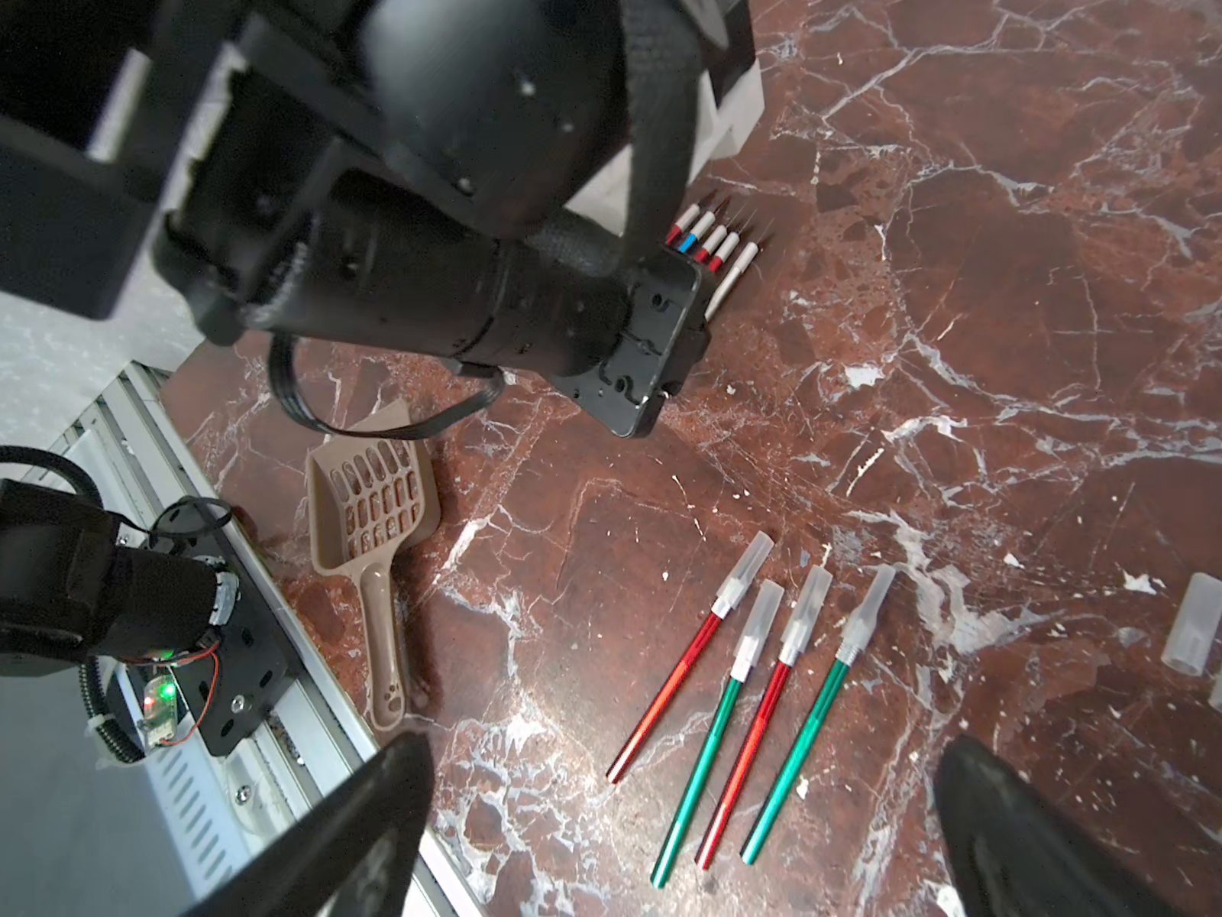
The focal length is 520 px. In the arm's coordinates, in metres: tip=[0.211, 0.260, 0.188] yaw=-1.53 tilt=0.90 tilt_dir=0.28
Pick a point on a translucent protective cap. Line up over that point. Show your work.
Translucent protective cap: pixel (755, 555)
Where the gripper would land: (786, 720)
Gap right in the image ≈ -0.010 m
Gap up in the image ≈ 0.074 m
Image right, in the arm's axes = (cos(yaw), sin(yaw)) = (cos(-1.53), sin(-1.53)) = (0.041, -0.999)
Image up, in the arm's axes = (-sin(yaw), cos(yaw)) = (0.999, 0.041)
Move = gap right × image right + gap up × image up = -0.010 × (0.041, -0.999) + 0.074 × (0.999, 0.041) = (0.074, 0.013) m
Goal = tip + move = (0.211, 0.260) + (0.074, 0.013) = (0.285, 0.273) m
Distance to move = √(0.074² + 0.013²) = 0.075 m
Lined up already (within 0.02 m)? 0.075 ≥ 0.02, so no
